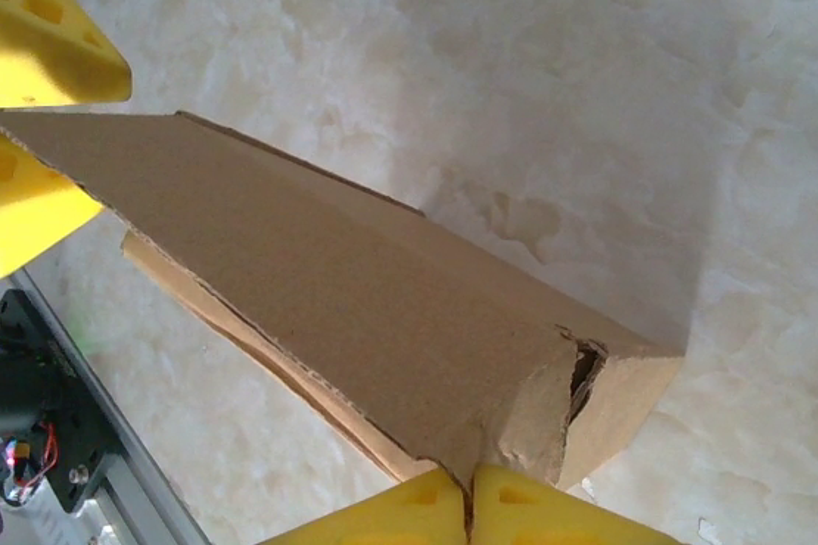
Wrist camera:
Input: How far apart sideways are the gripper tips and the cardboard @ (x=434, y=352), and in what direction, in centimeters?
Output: left: 0.6
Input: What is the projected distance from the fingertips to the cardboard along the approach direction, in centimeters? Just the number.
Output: 1.2
